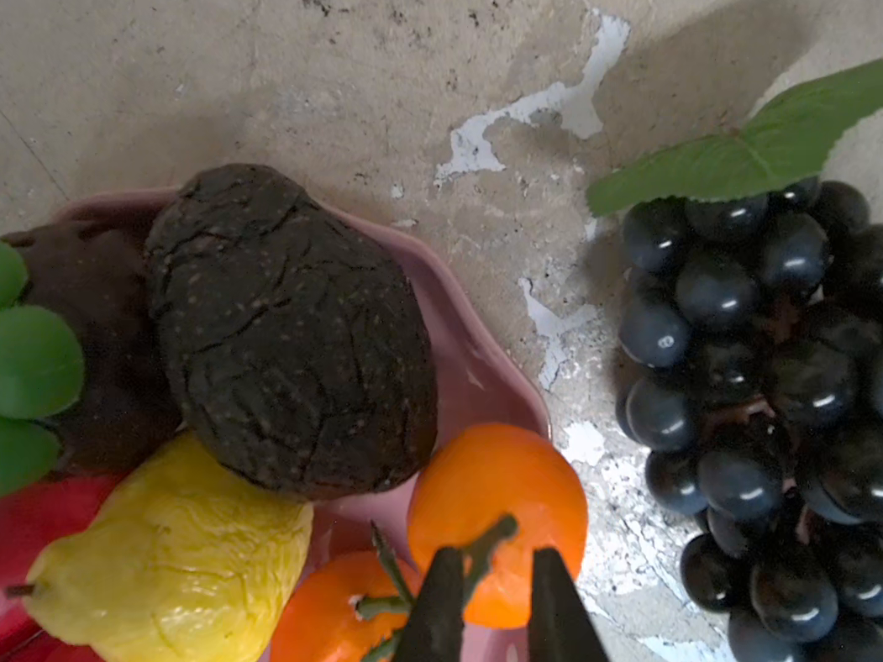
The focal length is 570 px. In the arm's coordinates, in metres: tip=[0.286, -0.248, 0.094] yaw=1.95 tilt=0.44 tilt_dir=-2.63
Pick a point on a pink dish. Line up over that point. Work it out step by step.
Pink dish: pixel (484, 391)
Going straight down, the gripper lands at: (502, 515)
Error right in the image ≈ -0.007 m
Error up in the image ≈ 0.014 m
Image right, in the arm's axes = (cos(yaw), sin(yaw)) = (cos(1.95), sin(1.95)) = (-0.370, 0.929)
Image up, in the arm's axes = (-sin(yaw), cos(yaw)) = (-0.929, -0.370)
Move = error right · image right + error up · image up = -0.007 · (-0.370, 0.929) + 0.014 · (-0.929, -0.370) = (-0.010, -0.012) m
New position = tip + move = (0.286, -0.248) + (-0.010, -0.012) = (0.276, -0.260) m
Length of the move = √((-0.010)² + (-0.012)²) = 0.016 m
Lined up to begin with (within 0.02 m)? 0.016 < 0.02, so yes
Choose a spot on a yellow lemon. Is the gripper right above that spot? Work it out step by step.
Yellow lemon: pixel (170, 583)
Going straight down, the gripper lands at: (502, 515)
Error right in the image ≈ -0.071 m
Error up in the image ≈ -0.015 m
Image right, in the arm's axes = (cos(yaw), sin(yaw)) = (cos(1.95), sin(1.95)) = (-0.370, 0.929)
Image up, in the arm's axes = (-sin(yaw), cos(yaw)) = (-0.929, -0.370)
Move = error right · image right + error up · image up = -0.071 · (-0.370, 0.929) + (-0.015) · (-0.929, -0.370) = (0.040, -0.060) m
New position = tip + move = (0.286, -0.248) + (0.040, -0.060) = (0.326, -0.308) m
Length of the move = √(0.040² + (-0.060)²) = 0.072 m
Lined up (within 0.02 m)? 0.072 ≥ 0.02, so no
